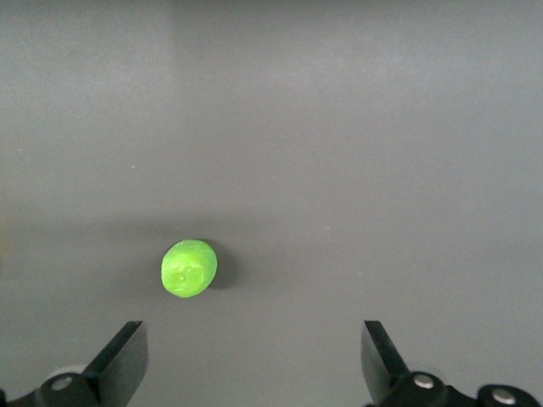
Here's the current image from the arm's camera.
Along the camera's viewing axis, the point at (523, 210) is 20.6 inches out.
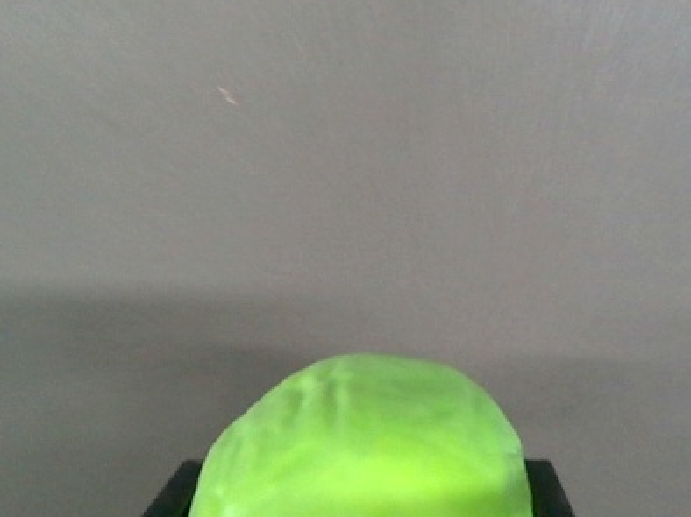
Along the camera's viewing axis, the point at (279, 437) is 5.3 inches out.
